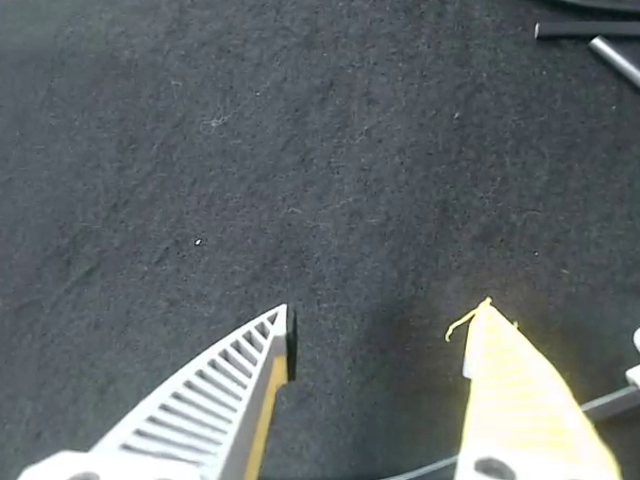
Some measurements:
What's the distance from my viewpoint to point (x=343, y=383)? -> 16 cm
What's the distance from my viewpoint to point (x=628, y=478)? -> 13 cm
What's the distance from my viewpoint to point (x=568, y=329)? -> 14 cm
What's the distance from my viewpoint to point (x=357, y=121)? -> 18 cm
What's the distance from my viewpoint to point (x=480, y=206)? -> 16 cm
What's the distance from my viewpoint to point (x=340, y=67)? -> 19 cm
